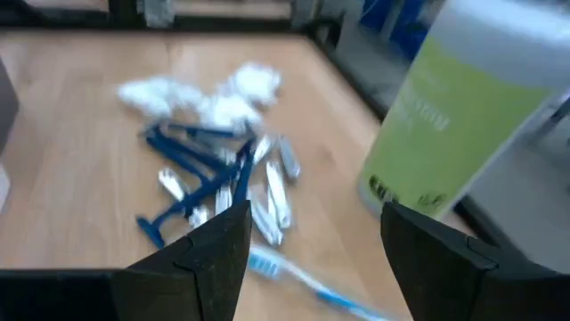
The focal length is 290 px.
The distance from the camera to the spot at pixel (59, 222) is 0.256 m.
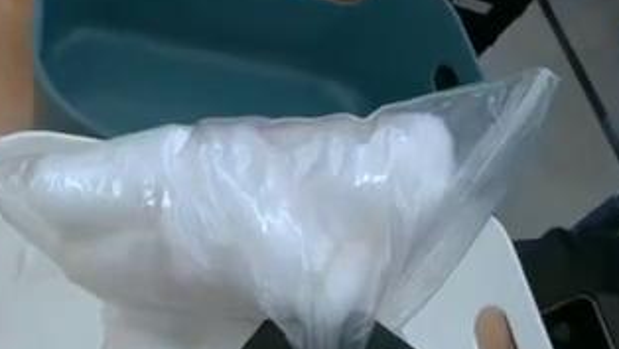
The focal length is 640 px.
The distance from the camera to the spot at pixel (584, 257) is 0.718 m.
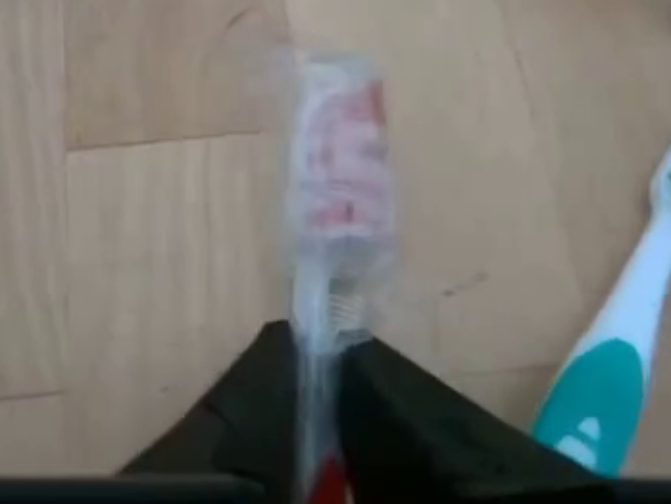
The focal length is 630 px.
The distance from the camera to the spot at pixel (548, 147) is 0.103 m.
